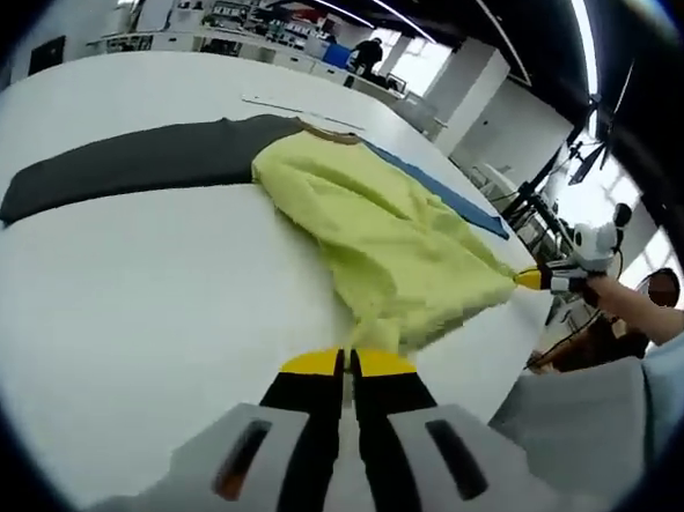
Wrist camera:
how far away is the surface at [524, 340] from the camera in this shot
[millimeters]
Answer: 274
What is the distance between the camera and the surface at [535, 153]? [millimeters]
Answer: 3192
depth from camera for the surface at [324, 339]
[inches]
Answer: 6.2
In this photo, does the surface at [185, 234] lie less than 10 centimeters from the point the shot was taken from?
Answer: No.
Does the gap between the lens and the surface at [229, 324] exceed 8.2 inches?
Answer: No.
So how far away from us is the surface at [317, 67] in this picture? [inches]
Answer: 71.3
